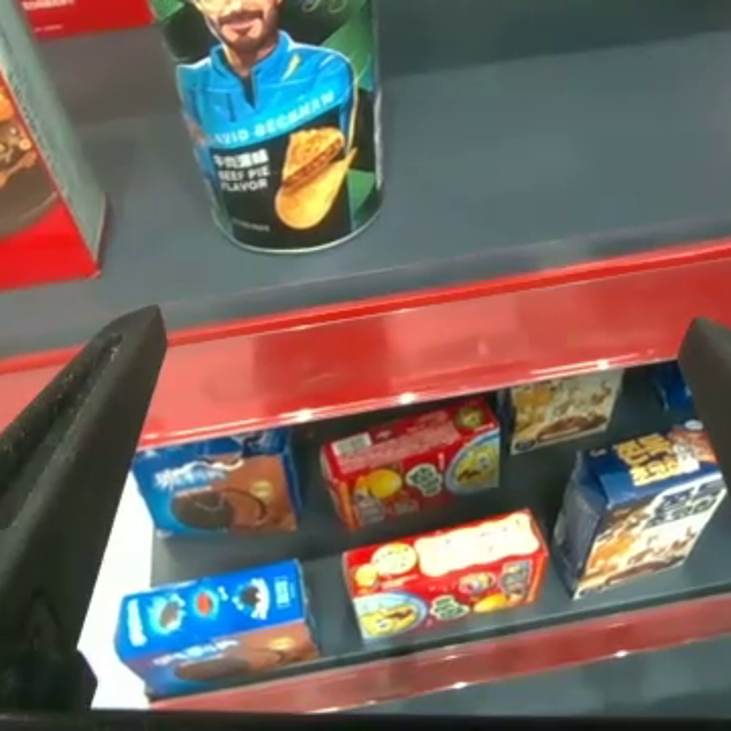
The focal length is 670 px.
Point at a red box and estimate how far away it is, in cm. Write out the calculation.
Location: (447, 575)
Endpoints: (352, 597), (548, 551)
Apparent span = sqrt((548 - 352)**2 + (597 - 551)**2) = 201 px
Actual span ~ 14.3 cm
Depth = focal length * actual span / apparent span = 670 * 14.3 / 201 = 47.7 cm
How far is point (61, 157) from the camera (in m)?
0.211
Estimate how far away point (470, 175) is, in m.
0.252
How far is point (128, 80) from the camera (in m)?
0.317
